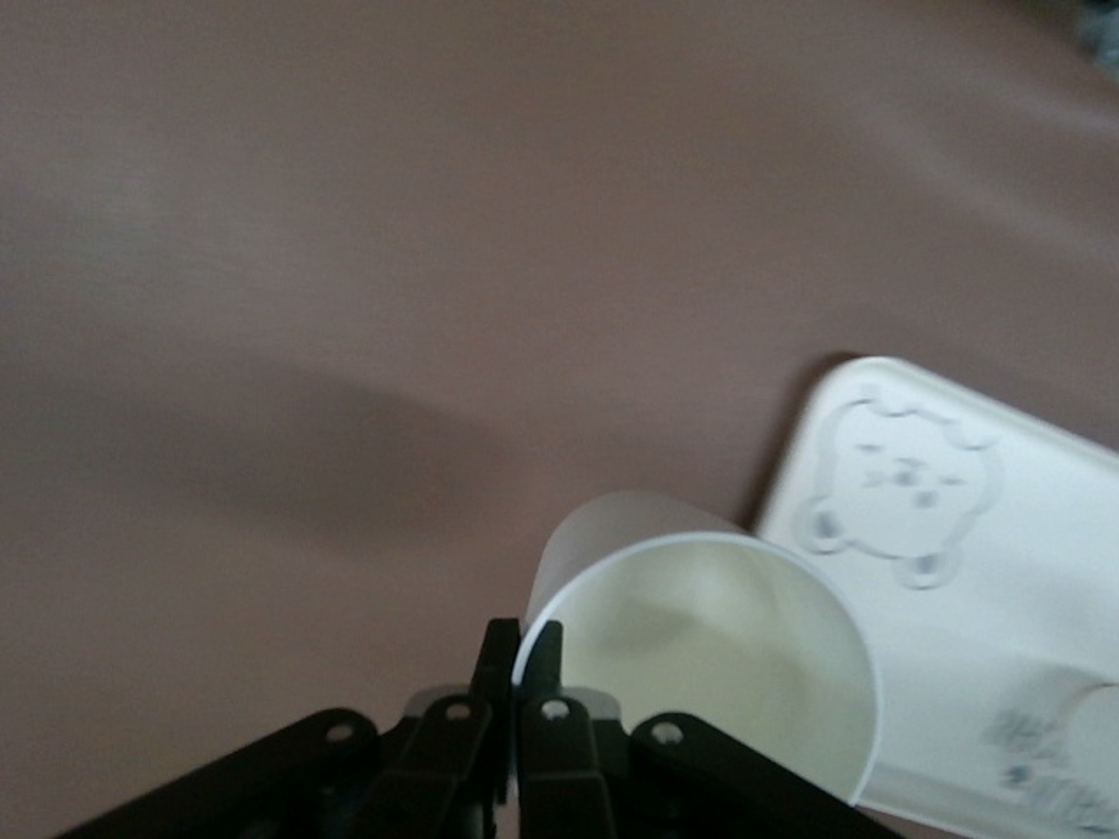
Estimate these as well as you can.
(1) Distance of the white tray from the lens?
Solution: The depth is 35.8 centimeters.
